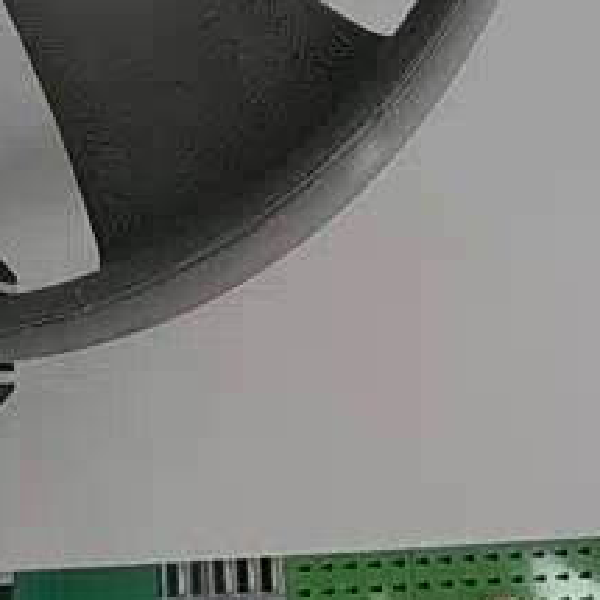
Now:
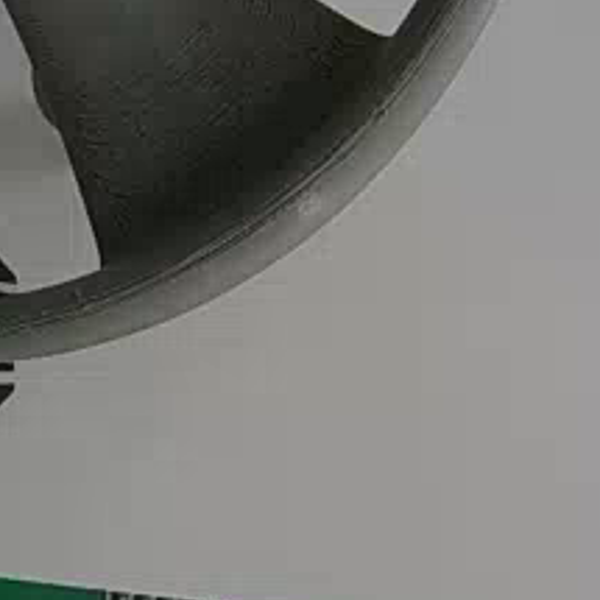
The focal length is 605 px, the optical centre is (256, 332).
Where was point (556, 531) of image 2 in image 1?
out of view
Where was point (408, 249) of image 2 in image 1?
[525, 191]
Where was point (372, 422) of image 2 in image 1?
[523, 348]
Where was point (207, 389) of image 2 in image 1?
[370, 339]
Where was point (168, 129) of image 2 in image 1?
moved
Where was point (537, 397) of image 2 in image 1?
out of view
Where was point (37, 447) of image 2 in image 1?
[215, 421]
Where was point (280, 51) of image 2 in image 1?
moved
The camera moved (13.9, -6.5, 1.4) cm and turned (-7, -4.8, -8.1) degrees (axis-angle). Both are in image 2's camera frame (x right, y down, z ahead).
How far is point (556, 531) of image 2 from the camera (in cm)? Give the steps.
Same point in image 1: out of view, so can't triangulate
Estimated depth ≈ 36.4 cm
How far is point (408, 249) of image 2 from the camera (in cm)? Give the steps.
Same point in image 1: (525, 191)
Lens distortion: small
Without the rotation = (525, 191) rotated by (7, 4.8, 8.1) degrees = (623, 149)
Disparity in x = 623 - 408 = 215 px
Pixels from centre = 623 - 256 = 367 px
Depth = (focal length × move right - pixels from centre × move ahead) / disparity = (605 × 13.9 - 367 × 1.4) / 215 = (8409.5 - 513.8) / 215 = 7895.7 / 215 = 36.7 cm
